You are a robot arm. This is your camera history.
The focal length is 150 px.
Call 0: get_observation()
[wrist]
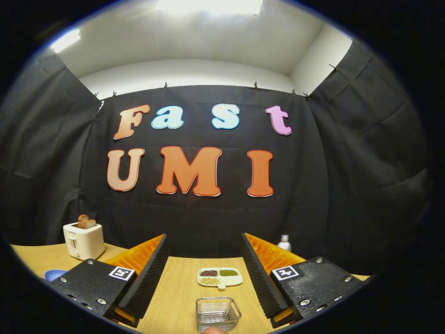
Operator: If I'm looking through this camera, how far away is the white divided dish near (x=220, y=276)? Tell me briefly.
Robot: Somewhere near 38.2 cm.
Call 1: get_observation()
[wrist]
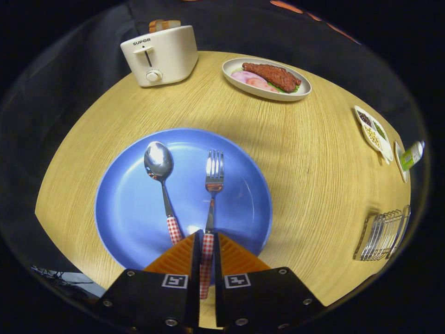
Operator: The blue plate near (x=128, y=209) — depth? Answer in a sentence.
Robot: It's roughly 15.8 cm from the lens.
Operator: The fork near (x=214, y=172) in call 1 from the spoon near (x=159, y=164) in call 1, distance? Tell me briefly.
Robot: Somewhere around 6.9 cm.
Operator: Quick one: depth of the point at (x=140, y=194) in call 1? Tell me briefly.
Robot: Looks like 16.8 cm.
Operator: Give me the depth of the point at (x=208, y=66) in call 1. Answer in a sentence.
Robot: It's 33.9 cm away.
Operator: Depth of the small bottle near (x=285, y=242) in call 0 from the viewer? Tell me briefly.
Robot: 40.6 cm.
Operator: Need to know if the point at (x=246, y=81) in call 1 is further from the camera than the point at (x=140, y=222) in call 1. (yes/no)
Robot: yes
